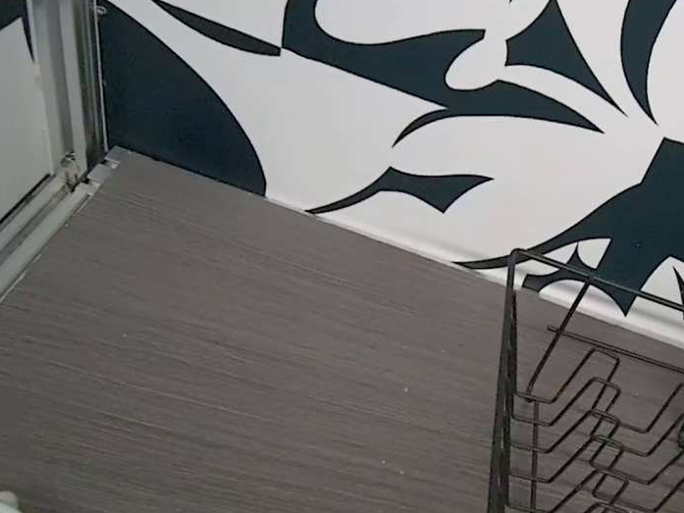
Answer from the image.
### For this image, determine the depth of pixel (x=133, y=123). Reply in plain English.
The distance between the lens and pixel (x=133, y=123) is 70.1 cm.

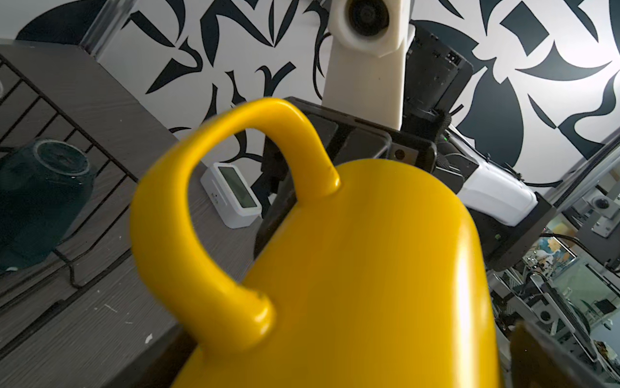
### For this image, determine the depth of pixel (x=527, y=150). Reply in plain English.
The distance between the lens and pixel (x=527, y=150) is 70.1 cm.

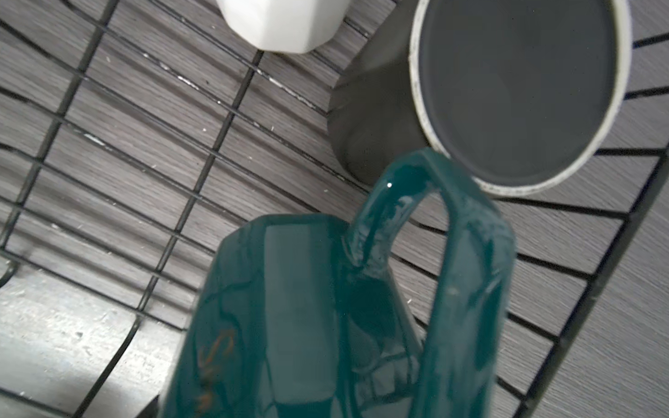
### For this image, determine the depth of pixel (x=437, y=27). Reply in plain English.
The distance between the lens and pixel (x=437, y=27) is 10.0 cm.

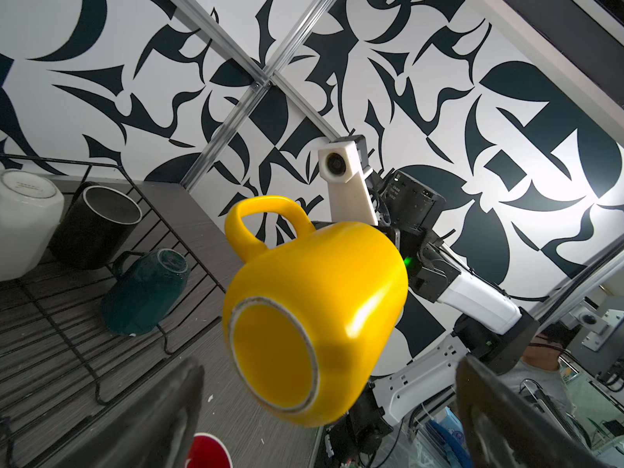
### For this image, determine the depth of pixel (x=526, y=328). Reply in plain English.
The distance between the lens and pixel (x=526, y=328) is 40.4 cm.

